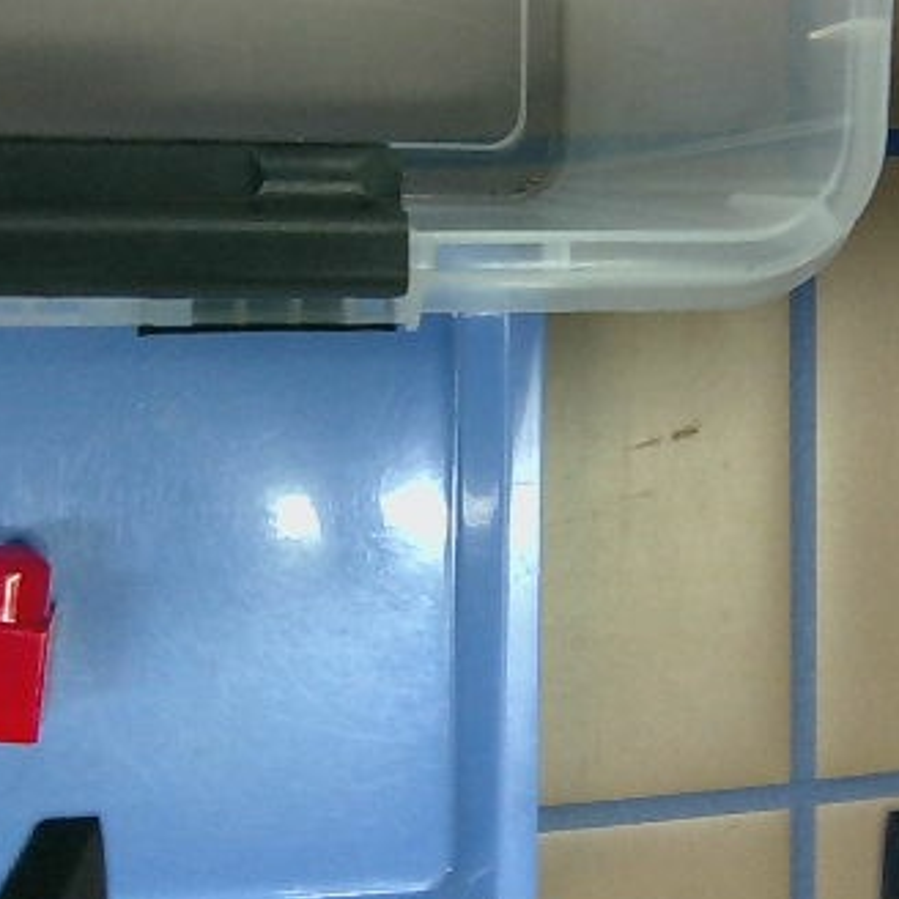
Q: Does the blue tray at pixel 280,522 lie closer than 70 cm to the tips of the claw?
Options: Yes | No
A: Yes
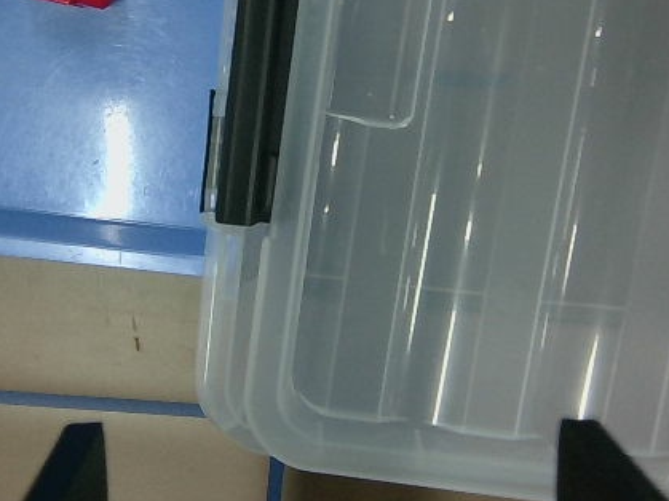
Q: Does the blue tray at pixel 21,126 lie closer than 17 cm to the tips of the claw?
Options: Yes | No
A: No
